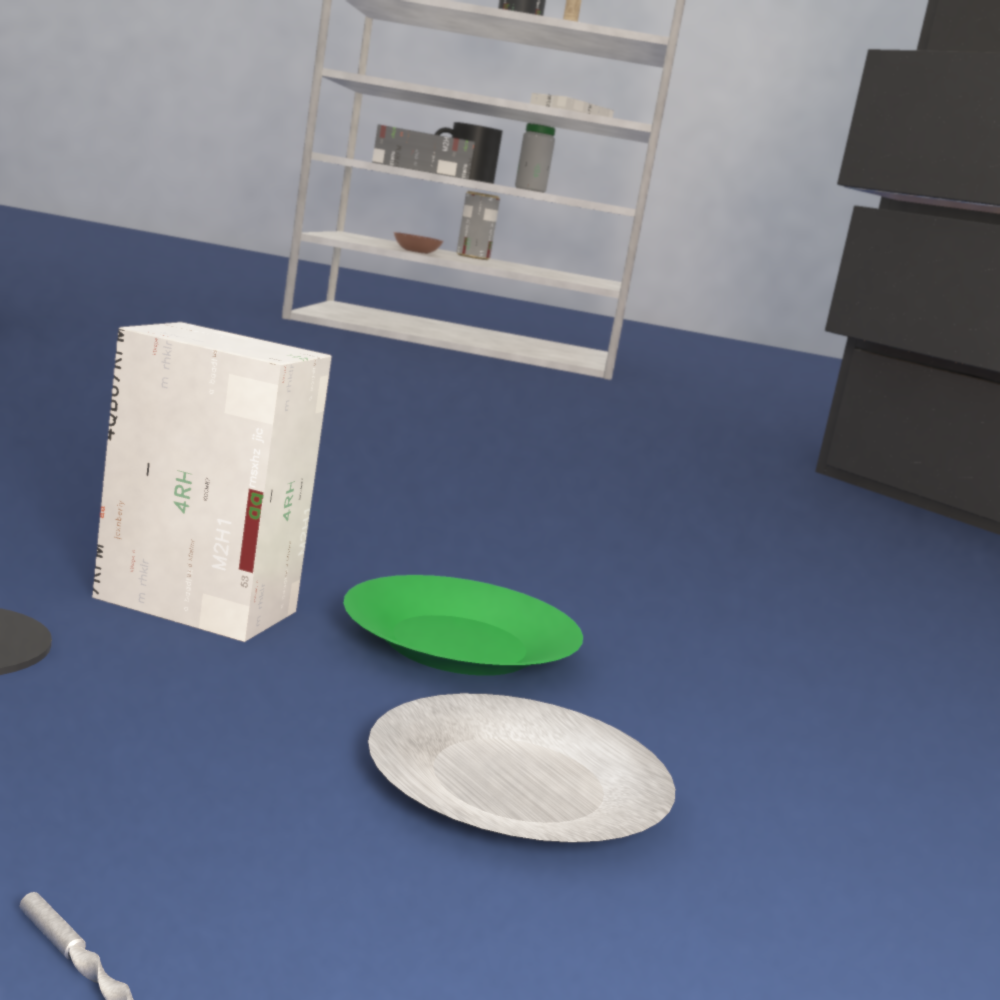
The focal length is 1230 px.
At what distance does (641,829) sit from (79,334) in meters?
1.324

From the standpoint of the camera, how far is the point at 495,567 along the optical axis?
948mm

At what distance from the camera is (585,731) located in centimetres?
64.9

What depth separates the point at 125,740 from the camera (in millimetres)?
578

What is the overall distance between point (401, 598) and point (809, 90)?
289.8 cm

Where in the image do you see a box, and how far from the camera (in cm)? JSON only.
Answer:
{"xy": [209, 477], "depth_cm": 70.4}

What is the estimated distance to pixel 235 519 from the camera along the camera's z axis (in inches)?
27.71

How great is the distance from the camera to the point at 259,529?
700 mm

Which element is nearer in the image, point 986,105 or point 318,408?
point 318,408

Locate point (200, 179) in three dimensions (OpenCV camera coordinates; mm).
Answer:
(-863, -924, 3535)

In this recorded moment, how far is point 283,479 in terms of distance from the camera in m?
0.716

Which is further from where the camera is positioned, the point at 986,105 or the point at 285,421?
the point at 986,105

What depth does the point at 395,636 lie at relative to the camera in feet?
2.485

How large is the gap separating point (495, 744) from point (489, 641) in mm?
149

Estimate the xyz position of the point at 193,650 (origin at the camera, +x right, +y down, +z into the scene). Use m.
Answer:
(-0.173, 0.085, 0.693)

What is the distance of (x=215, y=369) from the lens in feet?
2.264

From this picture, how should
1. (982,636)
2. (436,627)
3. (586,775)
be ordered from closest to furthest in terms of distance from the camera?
1. (586,775)
2. (436,627)
3. (982,636)

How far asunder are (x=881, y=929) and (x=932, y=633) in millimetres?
489
